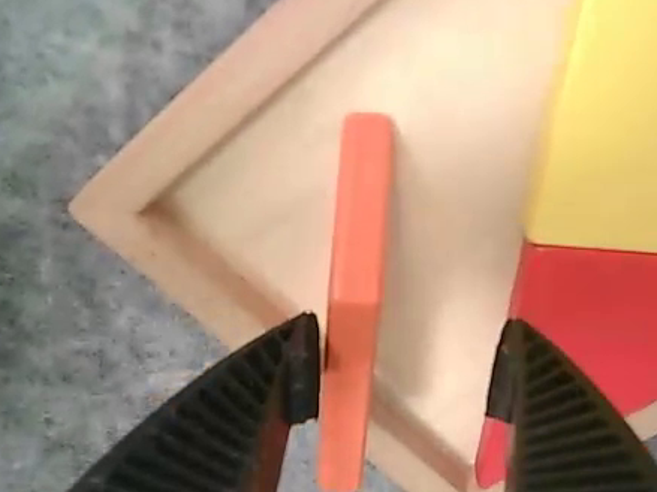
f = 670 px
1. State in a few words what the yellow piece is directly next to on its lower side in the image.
A red piece
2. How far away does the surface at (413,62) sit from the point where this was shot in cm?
about 11.7 centimetres
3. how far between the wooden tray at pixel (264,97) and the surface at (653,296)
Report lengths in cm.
about 8.4 centimetres
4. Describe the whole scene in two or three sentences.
A light wooden tray with raised edges sits on a mottled grey-green surface. A long, thin orange-red block extends across the tray's edge, and yellow and red pieces are on the right. Two dark, ridged gripper fingers reach in from the bottom of the view.
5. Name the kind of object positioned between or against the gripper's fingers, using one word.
Block
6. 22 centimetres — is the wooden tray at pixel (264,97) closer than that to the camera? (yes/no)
yes
